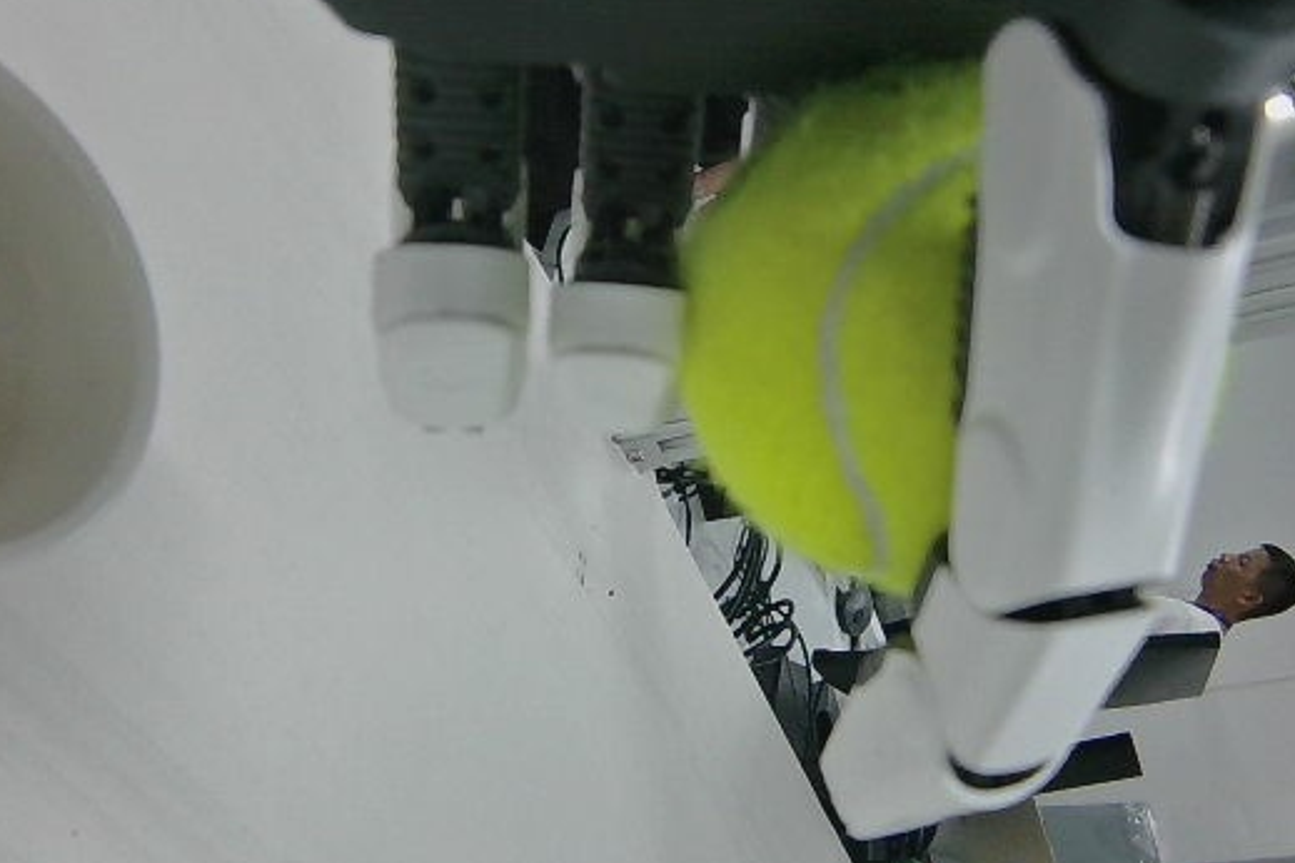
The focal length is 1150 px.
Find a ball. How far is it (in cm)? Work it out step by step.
Pixel: (844, 382)
Endpoints: (803, 557), (840, 87)
Span in pixels = sqrt((840 - 803)^2 + (557 - 87)^2) = 471 px
Real span ≈ 5.1 cm
Depth = focal length * real span / span in pixels = 1150 * 5.1 / 471 = 12.5 cm
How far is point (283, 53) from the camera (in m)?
0.45
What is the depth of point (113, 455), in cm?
21.2
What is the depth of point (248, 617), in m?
0.36
